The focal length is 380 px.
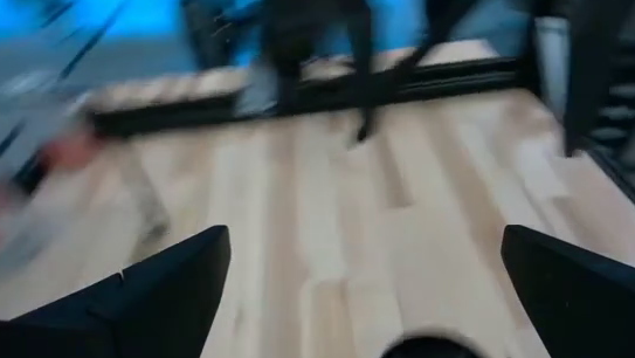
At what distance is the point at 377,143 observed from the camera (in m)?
0.534

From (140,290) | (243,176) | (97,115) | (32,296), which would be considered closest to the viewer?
(140,290)

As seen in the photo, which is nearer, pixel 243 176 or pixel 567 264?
pixel 567 264

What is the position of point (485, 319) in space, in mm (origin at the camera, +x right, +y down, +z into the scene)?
(148, 124, 326)

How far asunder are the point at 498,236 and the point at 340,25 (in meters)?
0.311

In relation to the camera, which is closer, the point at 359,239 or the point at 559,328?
the point at 559,328

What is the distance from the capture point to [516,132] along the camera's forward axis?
0.519 meters

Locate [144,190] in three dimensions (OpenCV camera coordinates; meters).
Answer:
(-0.228, 0.015, 0.506)

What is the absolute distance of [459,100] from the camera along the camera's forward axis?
0.598 metres

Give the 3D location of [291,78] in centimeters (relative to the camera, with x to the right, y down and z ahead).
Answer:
(-3.8, -14.9, 56.4)

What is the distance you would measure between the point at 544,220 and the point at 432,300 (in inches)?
6.43

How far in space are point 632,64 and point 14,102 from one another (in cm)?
88.3

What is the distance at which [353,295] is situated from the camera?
358mm

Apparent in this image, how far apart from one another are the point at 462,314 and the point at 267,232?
21.9 cm

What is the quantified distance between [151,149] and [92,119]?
0.413 ft

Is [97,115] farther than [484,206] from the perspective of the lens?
Yes

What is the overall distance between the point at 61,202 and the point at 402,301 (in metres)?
0.448

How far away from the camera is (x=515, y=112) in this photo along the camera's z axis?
0.556m

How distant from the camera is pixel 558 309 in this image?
8.2 cm

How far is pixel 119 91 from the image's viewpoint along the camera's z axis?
717mm

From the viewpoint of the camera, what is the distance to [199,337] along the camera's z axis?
0.293 feet

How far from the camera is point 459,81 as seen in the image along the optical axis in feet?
1.982

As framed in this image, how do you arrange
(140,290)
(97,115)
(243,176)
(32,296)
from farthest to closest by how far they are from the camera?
(97,115)
(243,176)
(32,296)
(140,290)
